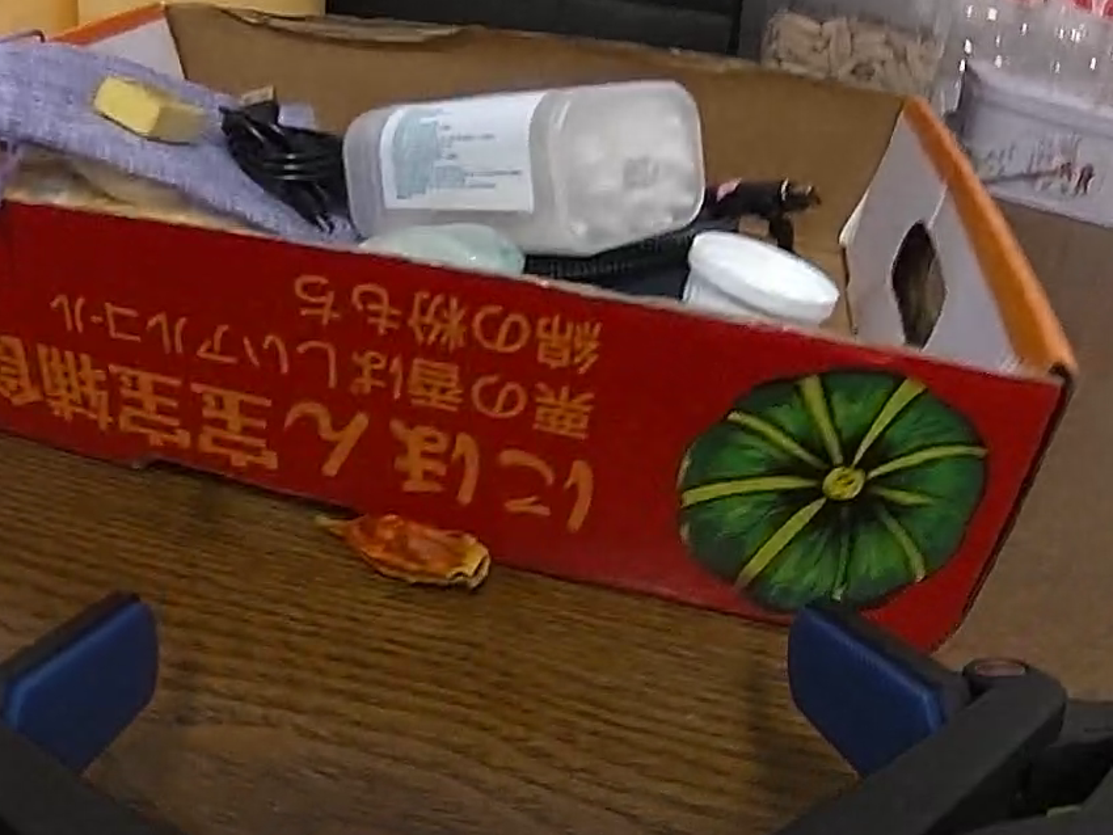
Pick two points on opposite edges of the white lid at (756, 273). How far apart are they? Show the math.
Actual size ≈ 4.0 cm
Edge pixels: (692, 241), (830, 310)
Apparent size = √((830 − 692)² + (310 − 241)²) = 154 px
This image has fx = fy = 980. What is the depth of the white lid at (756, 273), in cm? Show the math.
Depth = focal length × actual size ÷ apparent size = 980 × 4.0 ÷ 154 = 25.5 cm
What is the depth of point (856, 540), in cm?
17.6
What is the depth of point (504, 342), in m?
0.175
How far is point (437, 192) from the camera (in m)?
0.249
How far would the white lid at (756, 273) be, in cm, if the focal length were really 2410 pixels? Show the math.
Depth = focal length × actual size ÷ apparent size = 2410 × 4.0 ÷ 154 = 62.6 cm
